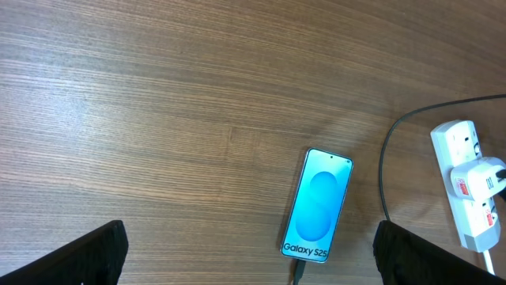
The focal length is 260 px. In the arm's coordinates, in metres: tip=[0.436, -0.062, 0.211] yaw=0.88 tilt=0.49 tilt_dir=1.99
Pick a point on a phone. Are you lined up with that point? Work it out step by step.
Phone: at (319, 201)
Where the gripper would land: (210, 167)
Offset right in the picture ≈ 0.142 m
Offset up in the picture ≈ -0.048 m
Picture right, in the arm's axes = (cos(yaw), sin(yaw)) = (cos(0.88), sin(0.88)) = (0.637, 0.771)
Picture up, in the arm's axes = (-sin(yaw), cos(yaw)) = (-0.771, 0.637)
Move = offset right × picture right + offset up × picture up = 0.142 × (0.637, 0.771) + (-0.048) × (-0.771, 0.637) = (0.127, 0.079) m
Goal = tip + move = (0.436, -0.062) + (0.127, 0.079) = (0.563, 0.017) m
Length of the move = √(0.127² + 0.079²) = 0.150 m
Lined up (within 0.02 m)? 0.150 ≥ 0.02, so no
